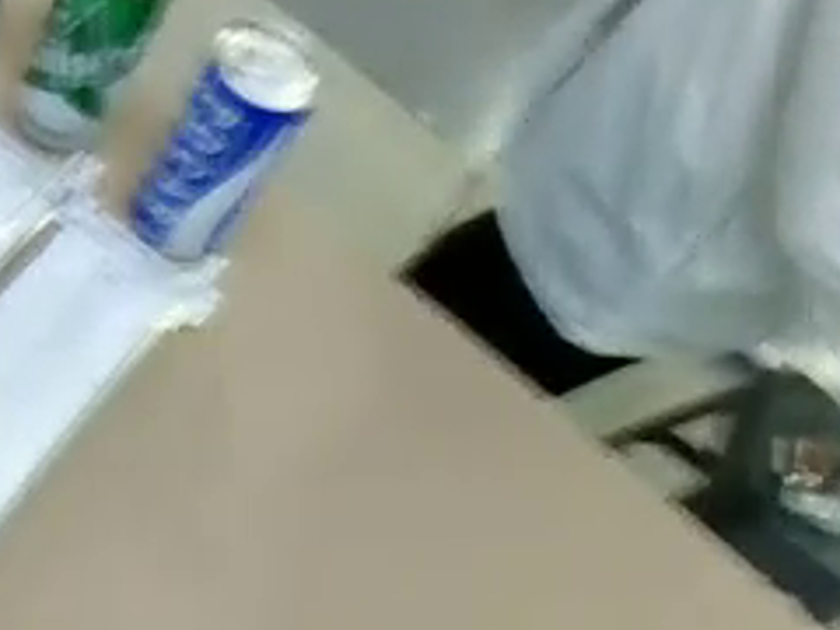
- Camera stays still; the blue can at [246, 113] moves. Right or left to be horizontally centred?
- right
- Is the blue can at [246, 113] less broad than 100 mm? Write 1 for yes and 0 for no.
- 1
